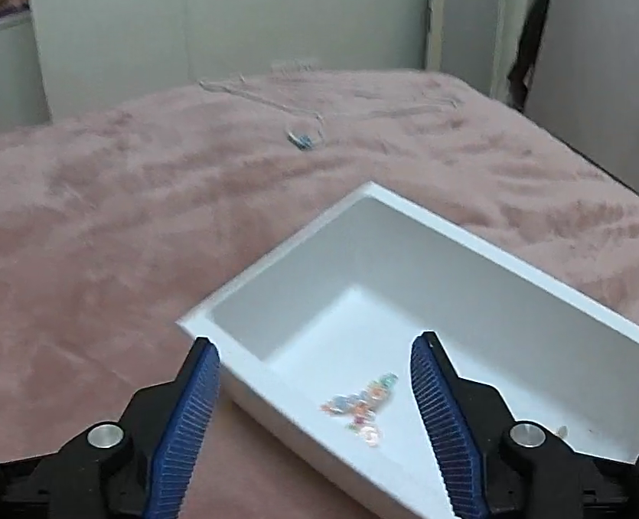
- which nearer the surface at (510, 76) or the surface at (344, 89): The surface at (344, 89).
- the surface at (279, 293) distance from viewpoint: 32.1 centimeters.
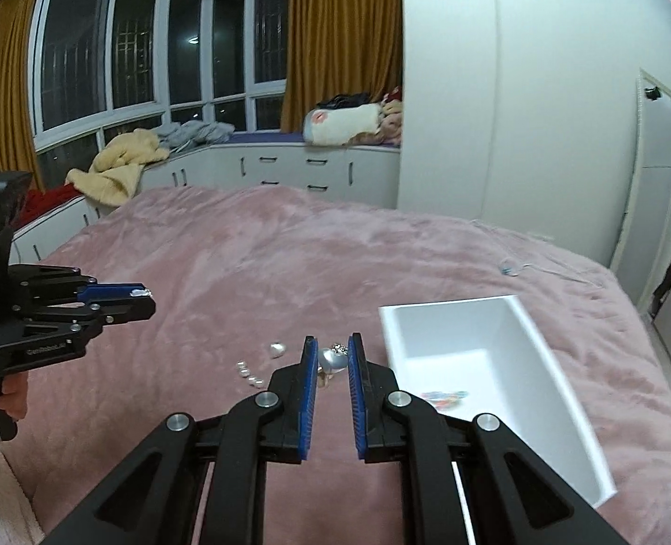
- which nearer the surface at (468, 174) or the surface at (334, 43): The surface at (468, 174).
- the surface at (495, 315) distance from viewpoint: 34.2 centimeters.
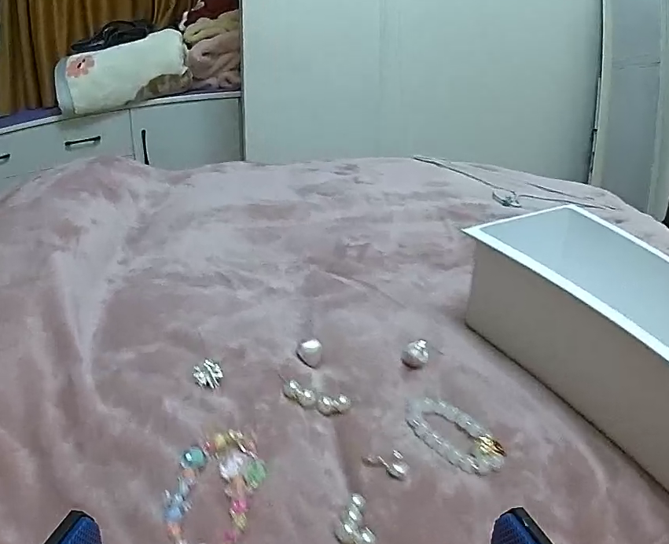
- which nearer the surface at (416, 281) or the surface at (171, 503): The surface at (171, 503).
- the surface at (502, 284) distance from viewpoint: 39.0 centimeters.
